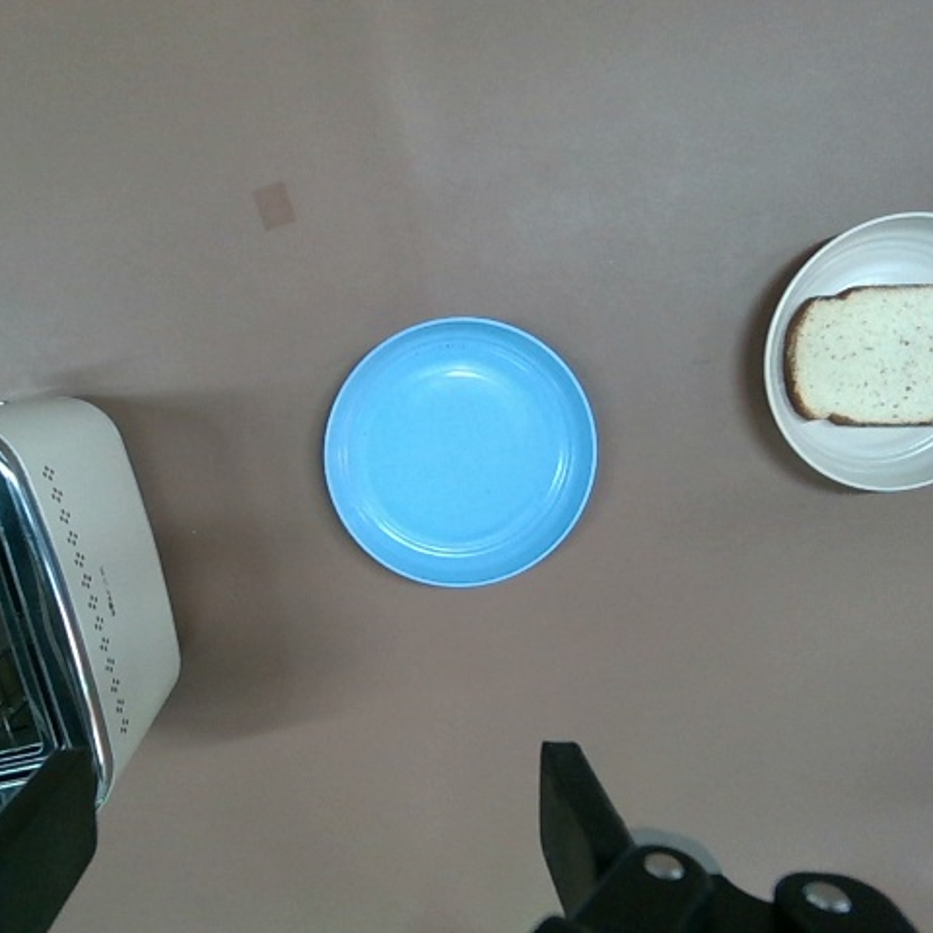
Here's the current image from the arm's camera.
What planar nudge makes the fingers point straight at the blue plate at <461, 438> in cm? 7.8 cm to the right, 5.4 cm up
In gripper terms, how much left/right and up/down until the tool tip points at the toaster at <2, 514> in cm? 18.4 cm to the left, 2.1 cm up
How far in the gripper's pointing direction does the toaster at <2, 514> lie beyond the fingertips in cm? 23.6 cm
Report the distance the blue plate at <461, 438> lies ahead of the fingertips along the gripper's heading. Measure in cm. 40.6 cm
